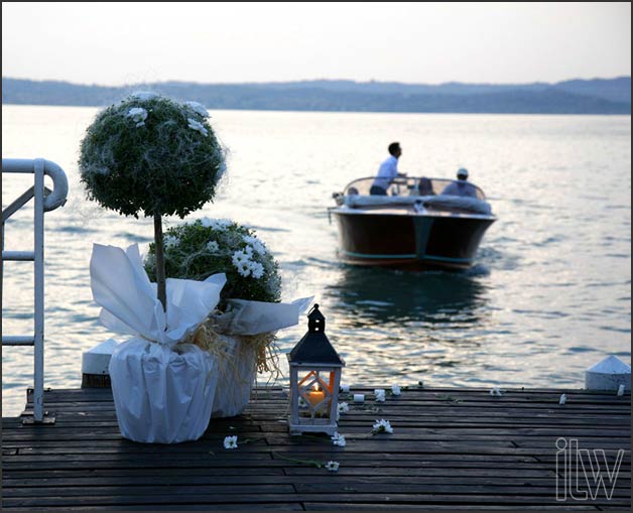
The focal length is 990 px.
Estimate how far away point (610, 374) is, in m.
6.438
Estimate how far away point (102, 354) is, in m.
6.180
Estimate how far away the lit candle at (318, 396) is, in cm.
519.9
